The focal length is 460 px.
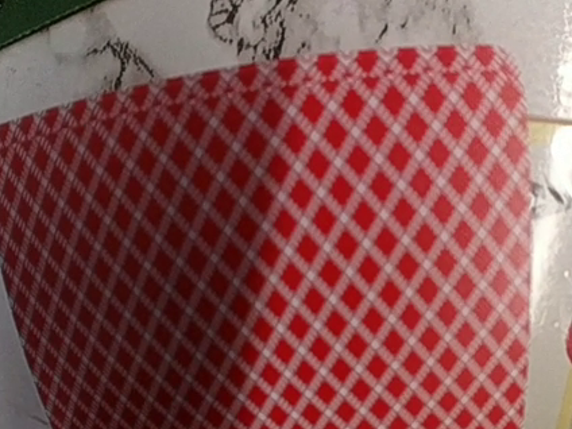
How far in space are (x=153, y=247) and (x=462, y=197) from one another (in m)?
0.032

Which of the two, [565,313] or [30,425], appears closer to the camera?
[565,313]

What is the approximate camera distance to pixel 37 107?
0.282 feet

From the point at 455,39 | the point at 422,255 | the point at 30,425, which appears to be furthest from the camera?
the point at 30,425

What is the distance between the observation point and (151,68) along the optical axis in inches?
3.21

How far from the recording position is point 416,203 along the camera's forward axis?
42mm

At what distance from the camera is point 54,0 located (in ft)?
0.265

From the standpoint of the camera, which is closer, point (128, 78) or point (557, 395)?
point (557, 395)

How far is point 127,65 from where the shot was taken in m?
0.082

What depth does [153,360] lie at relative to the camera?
0.049m

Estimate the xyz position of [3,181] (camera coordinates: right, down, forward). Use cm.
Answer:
(-3.4, -0.5, 4.8)

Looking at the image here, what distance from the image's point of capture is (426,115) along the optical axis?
0.041 m

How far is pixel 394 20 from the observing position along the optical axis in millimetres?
75

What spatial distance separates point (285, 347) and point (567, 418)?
52 millimetres

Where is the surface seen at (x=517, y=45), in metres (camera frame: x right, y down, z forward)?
(0.041, -0.032, 0.072)

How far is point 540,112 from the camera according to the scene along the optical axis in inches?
2.86

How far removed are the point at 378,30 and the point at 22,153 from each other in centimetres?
6.0

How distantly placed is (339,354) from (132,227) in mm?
26

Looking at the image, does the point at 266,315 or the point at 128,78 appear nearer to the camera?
the point at 266,315

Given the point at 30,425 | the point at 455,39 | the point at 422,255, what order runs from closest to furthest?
the point at 422,255
the point at 455,39
the point at 30,425

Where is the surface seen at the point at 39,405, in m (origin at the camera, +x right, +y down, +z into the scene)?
(-0.064, 0.046, 0.097)

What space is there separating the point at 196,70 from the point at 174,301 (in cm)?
4.9
